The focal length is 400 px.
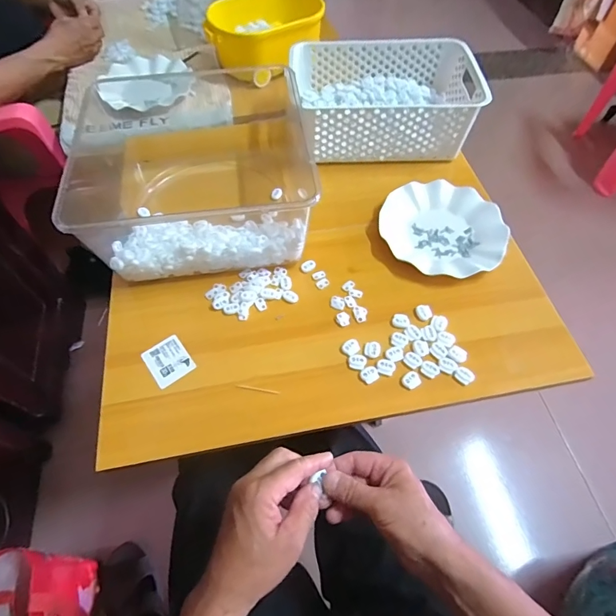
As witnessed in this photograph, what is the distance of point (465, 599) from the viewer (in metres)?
0.327

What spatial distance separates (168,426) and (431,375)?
0.320 metres

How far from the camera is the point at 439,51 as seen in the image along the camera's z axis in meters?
0.711

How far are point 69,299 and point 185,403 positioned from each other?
745 mm

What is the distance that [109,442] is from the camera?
44.8cm

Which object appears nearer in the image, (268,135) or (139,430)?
(139,430)

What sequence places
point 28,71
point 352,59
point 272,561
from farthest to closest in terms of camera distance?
point 28,71, point 352,59, point 272,561

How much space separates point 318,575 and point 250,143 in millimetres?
699

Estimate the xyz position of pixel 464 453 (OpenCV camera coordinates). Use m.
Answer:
(0.404, 0.377, 1.037)

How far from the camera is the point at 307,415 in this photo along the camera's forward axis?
480 millimetres

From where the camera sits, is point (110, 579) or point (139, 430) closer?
point (139, 430)

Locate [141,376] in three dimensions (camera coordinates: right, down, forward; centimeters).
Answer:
(-20.6, 8.5, 49.5)

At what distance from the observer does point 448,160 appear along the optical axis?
0.695m

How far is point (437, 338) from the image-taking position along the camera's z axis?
0.514 m

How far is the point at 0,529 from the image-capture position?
0.723 metres

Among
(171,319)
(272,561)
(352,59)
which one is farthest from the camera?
(352,59)

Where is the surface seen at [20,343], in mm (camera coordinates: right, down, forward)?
(-593, 74, 829)

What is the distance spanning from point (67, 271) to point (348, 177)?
0.810 metres

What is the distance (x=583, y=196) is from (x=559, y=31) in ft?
3.156

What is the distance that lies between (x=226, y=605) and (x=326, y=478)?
5.08 inches

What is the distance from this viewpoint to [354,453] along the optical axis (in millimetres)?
405

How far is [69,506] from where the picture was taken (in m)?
0.907

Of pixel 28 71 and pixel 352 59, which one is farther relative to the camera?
pixel 28 71
